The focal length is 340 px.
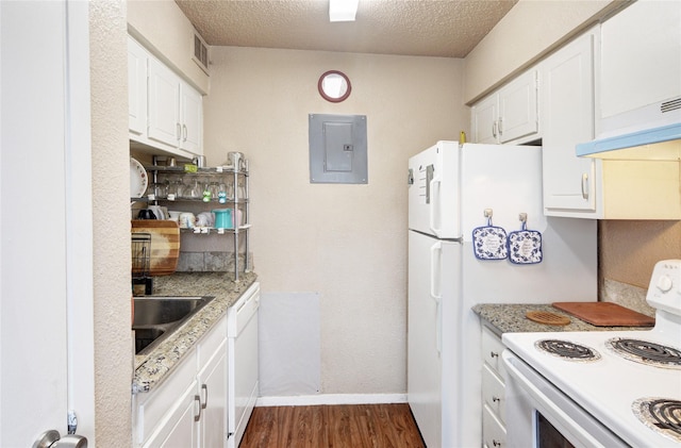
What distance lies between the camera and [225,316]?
1738 millimetres

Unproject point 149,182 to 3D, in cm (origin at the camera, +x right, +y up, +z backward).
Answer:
(-127, 28, -225)

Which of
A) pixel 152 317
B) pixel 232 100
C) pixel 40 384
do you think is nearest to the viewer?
pixel 40 384

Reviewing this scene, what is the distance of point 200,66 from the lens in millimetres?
2250

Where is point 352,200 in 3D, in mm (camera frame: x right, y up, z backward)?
(91, 175, -2516)

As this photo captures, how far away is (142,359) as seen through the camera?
3.32 ft

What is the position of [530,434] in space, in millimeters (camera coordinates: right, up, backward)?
(659, -731, -1168)

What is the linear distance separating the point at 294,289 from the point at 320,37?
177 cm

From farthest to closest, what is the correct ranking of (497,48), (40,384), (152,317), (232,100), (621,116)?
(232,100) > (497,48) > (152,317) > (621,116) > (40,384)

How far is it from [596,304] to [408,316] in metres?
1.16

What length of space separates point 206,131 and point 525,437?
249 cm

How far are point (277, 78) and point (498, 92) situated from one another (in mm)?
1519

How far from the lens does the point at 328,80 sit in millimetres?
2514

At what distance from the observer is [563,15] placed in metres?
1.51

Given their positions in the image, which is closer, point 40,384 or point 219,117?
point 40,384

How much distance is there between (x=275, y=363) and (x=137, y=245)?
4.34ft

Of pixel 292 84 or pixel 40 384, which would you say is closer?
pixel 40 384

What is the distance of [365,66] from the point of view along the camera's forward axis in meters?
2.50

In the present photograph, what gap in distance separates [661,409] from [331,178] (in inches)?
80.2

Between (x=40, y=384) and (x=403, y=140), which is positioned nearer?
(x=40, y=384)

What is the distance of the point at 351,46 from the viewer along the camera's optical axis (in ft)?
7.84

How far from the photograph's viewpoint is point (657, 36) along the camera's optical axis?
44.5 inches

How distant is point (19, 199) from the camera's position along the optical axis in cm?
51
